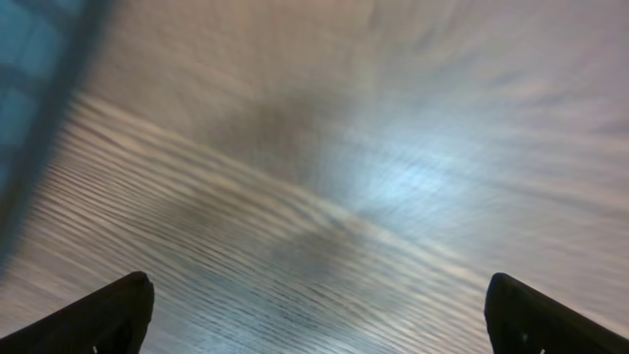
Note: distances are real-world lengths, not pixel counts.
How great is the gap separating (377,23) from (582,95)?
13.7 cm

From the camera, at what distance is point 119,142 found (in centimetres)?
20.3

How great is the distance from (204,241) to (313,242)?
2.70 inches

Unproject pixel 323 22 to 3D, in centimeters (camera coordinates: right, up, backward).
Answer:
(0.5, 9.9, -20.2)

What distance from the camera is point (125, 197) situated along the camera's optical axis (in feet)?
0.665

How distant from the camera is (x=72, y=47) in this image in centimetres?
18.4

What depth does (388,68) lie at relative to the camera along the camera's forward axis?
20.2cm

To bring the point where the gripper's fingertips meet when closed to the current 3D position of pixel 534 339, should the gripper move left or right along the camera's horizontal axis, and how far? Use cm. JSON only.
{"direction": "right", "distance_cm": 5.3}

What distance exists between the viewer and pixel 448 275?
0.656 feet

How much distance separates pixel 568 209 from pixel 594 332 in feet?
0.568

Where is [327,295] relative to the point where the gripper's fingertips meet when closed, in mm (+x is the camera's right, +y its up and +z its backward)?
(9, -40, -106)

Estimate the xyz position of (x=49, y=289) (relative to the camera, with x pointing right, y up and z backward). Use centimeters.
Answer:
(-17.1, -7.2, -20.3)

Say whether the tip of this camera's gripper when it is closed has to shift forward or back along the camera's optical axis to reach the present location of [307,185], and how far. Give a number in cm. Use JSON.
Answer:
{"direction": "forward", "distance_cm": 10.6}

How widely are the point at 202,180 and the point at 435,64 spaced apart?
165mm

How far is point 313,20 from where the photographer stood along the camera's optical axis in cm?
20.2

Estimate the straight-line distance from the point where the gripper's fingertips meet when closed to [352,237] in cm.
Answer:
10.9

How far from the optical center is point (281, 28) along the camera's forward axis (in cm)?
20.3

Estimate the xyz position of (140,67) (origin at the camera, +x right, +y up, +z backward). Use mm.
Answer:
(-113, 71, -203)

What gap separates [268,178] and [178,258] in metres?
0.077

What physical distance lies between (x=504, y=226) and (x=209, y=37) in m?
0.222

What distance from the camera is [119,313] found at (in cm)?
7.8

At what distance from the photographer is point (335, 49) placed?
0.202 metres
